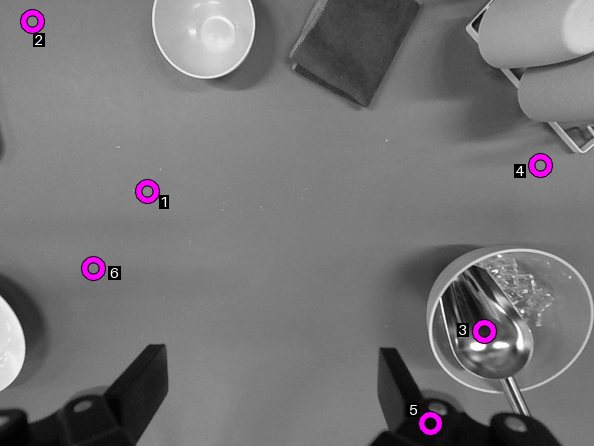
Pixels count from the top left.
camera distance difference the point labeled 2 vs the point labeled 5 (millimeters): 367
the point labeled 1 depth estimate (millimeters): 514
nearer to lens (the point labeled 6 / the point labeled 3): point labeled 3
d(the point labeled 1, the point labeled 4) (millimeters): 546
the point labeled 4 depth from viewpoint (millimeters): 480
